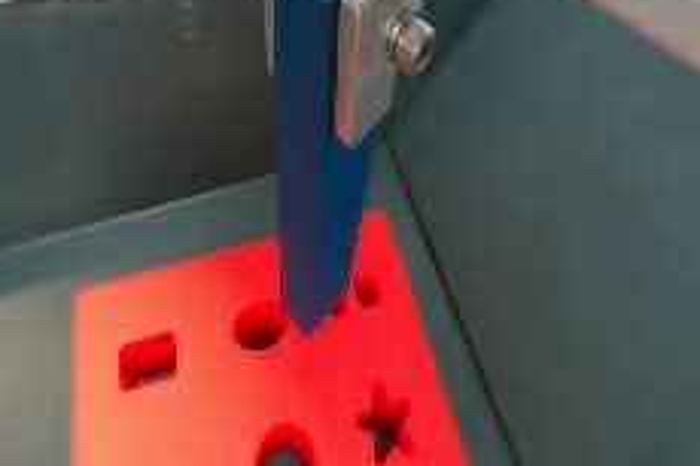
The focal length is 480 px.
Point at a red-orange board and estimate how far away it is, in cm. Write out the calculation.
Location: (205, 430)
Opposite edges: (74, 388), (442, 388)
Span in the image = 442 - 74 = 368 px
Actual span ≈ 23.5 cm
Distance = focal length * actual span / span in the image = 480 * 23.5 / 368 = 30.7 cm
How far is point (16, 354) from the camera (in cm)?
35.1
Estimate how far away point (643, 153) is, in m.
0.316
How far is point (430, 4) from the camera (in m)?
0.406
